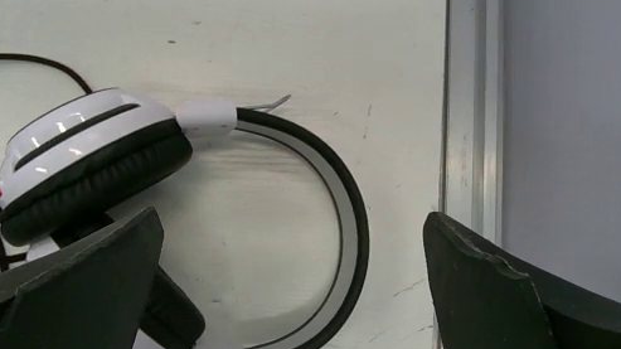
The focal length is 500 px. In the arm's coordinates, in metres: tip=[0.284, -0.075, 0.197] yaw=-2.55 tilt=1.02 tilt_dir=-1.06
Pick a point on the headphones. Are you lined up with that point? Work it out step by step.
Headphones: at (87, 149)
Spot straight below the gripper: (265, 228)
Error right in the picture: about -0.087 m
Error up in the picture: about 0.034 m
Picture right, in the arm's axes = (cos(yaw), sin(yaw)) = (cos(-2.55), sin(-2.55)) = (-0.830, -0.558)
Picture up, in the arm's axes = (-sin(yaw), cos(yaw)) = (0.558, -0.830)
Move = error right * picture right + error up * picture up = -0.087 * (-0.830, -0.558) + 0.034 * (0.558, -0.830) = (0.091, 0.020) m
New position = tip + move = (0.284, -0.075) + (0.091, 0.020) = (0.375, -0.055) m
Distance to move = sqrt(0.091^2 + 0.020^2) = 0.093 m
Lined up (within 0.02 m)? 0.093 >= 0.02, so no
